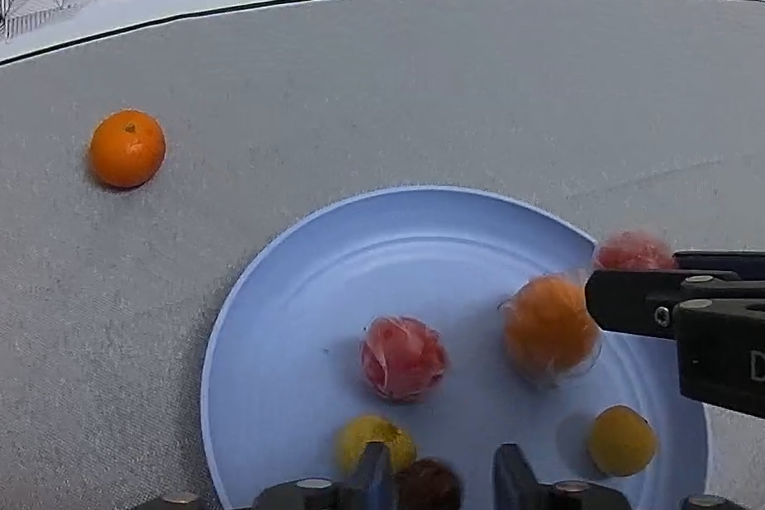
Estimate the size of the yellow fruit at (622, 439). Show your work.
Actual size ≈ 2.7 cm
Endpoints: (596, 466), (643, 419)
Apparent size = √((643 - 596)² + (466 - 419)²) = 66 px
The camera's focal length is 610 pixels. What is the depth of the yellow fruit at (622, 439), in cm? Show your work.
Depth = focal length · actual size / apparent size = 610 · 2.7 / 66 = 25.0 cm
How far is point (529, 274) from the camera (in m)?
0.281
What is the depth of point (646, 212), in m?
0.339
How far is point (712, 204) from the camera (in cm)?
36.0
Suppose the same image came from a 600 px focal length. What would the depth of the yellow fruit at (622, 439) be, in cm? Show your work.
Depth = focal length · actual size / apparent size = 600 · 2.7 / 66 = 24.5 cm
